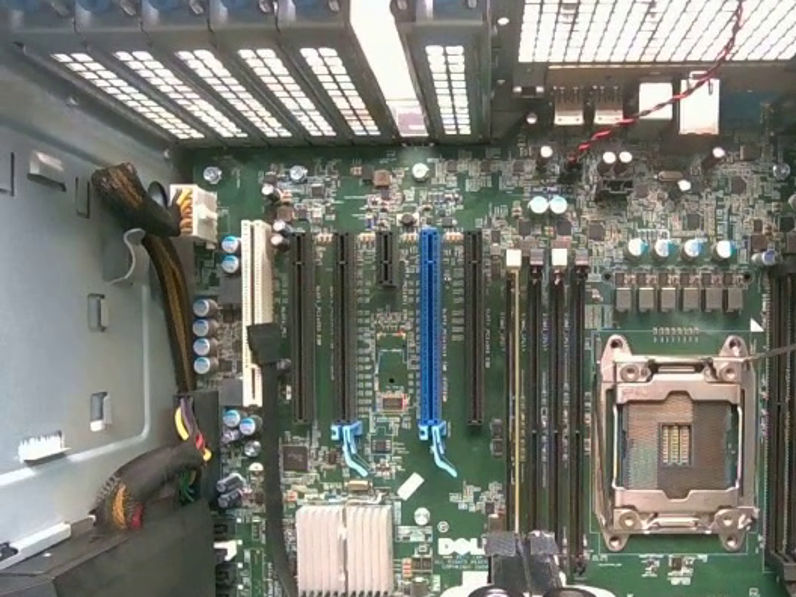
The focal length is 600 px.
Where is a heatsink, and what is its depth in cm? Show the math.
Location: (342, 540)
Opposite edges: (297, 552), (392, 548)
Apparent span = sqrt((392 - 297)**2 + (552 - 548)**2) = 95 px
Physical span ~ 4.4 cm
Distance = focal length * physical span / apparent span = 600 * 4.4 / 95 = 27.8 cm
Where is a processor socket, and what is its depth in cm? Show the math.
Location: (674, 416)
Opposite edges: (675, 356), (675, 532)
Apparent span = 532 - 356 = 176 px
Physical span ~ 8.3 cm
Distance = focal length * physical span / apparent span = 600 * 8.3 / 176 = 28.3 cm
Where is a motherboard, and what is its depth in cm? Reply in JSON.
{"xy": [531, 329], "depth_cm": 28.0}
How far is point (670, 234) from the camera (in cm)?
28.0
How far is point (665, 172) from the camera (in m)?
0.276
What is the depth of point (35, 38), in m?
0.180
